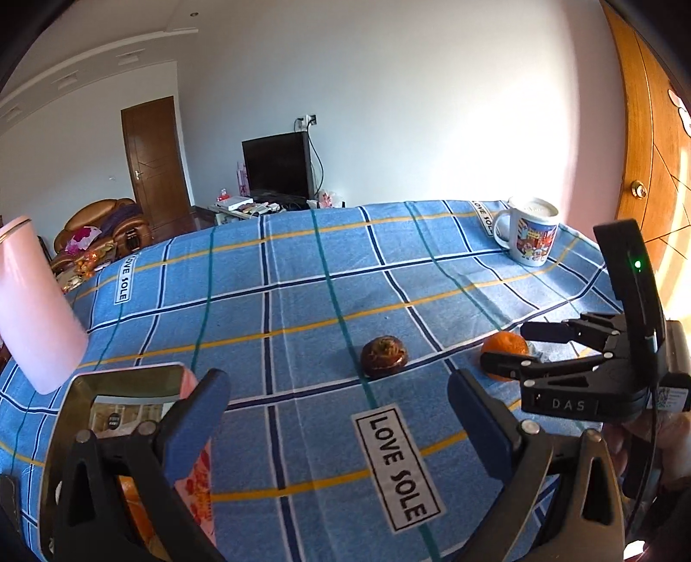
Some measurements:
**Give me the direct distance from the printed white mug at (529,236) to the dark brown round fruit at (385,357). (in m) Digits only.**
0.315

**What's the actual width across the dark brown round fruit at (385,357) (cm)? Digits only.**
4.0

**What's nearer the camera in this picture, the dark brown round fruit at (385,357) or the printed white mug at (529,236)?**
dark brown round fruit

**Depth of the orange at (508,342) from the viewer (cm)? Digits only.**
18.5

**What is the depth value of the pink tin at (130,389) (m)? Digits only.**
0.178

